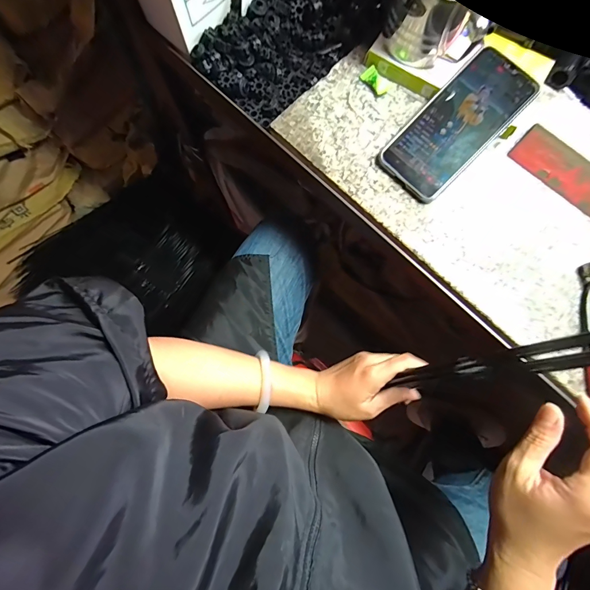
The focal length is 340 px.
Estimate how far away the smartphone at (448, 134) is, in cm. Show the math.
Opposite edges: (516, 65), (400, 182)
Actual size across the line of sight: about 16.8 cm
Size in the image = sqrt((516 - 400)^2 + (182 - 65)^2) = 165 px
Depth = focal length * actual size / size in the image = 340 * 16.8 / 165 = 34.6 cm
